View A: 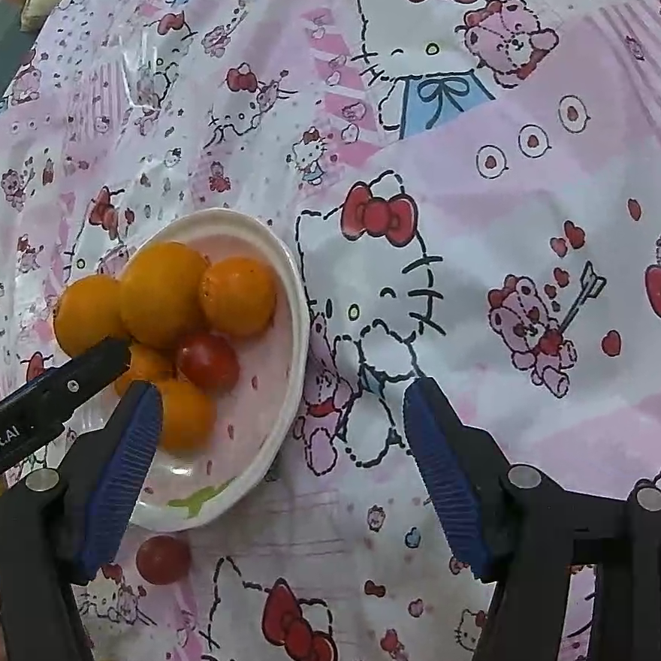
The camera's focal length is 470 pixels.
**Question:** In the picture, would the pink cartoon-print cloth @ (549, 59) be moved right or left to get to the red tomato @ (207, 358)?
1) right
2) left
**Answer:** 2

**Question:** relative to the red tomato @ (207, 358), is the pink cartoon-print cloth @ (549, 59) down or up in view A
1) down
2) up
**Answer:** 2

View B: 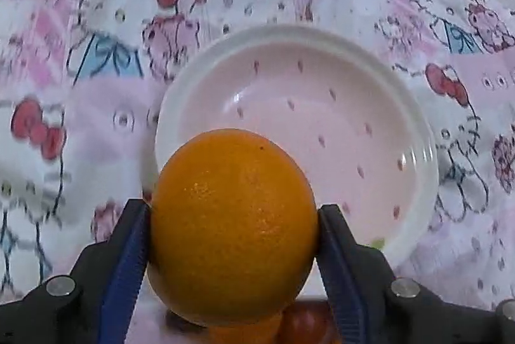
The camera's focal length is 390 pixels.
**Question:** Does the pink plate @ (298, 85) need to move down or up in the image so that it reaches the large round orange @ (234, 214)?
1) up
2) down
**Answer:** 2

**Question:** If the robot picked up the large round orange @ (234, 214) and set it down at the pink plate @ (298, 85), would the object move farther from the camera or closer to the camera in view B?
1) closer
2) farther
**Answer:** 2

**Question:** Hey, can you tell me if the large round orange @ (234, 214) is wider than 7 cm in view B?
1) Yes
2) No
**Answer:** 2

